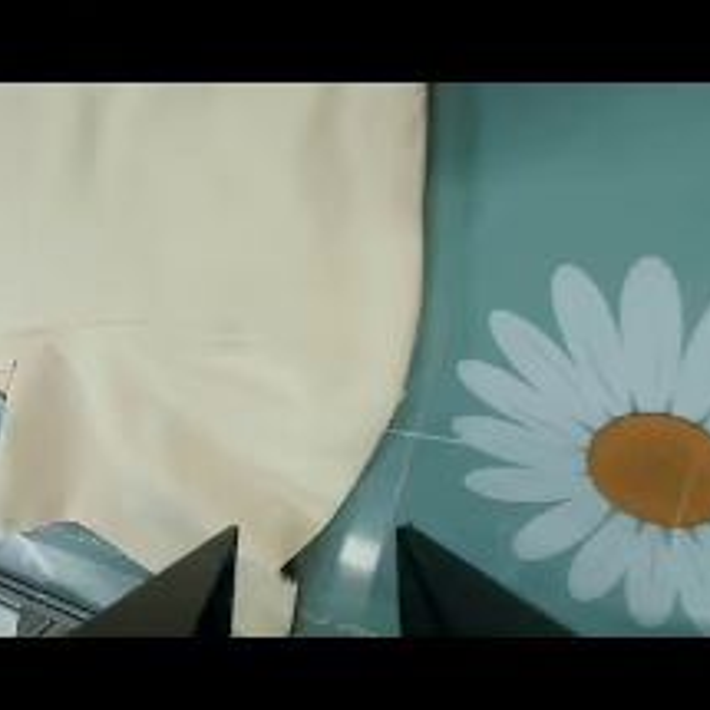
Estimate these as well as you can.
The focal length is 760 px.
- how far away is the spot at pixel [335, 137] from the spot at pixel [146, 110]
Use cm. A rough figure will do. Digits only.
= 7
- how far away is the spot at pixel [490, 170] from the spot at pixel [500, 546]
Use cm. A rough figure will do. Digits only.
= 14
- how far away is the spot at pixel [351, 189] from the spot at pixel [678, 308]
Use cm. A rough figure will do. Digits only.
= 9
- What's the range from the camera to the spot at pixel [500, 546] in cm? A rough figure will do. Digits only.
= 27
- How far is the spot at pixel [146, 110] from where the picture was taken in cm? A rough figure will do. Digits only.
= 24
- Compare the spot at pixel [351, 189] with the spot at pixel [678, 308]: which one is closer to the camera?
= spot at pixel [678, 308]
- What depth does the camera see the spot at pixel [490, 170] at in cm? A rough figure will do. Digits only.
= 19
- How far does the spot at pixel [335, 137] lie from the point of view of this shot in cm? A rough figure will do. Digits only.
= 21
